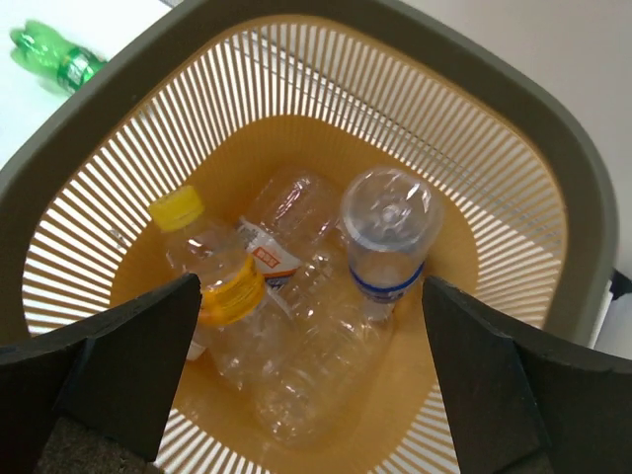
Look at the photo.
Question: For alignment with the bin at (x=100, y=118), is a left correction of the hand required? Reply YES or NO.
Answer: YES

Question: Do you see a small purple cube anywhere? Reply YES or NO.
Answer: NO

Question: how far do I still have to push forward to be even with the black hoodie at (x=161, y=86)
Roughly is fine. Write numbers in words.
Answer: No black hoodie in this image

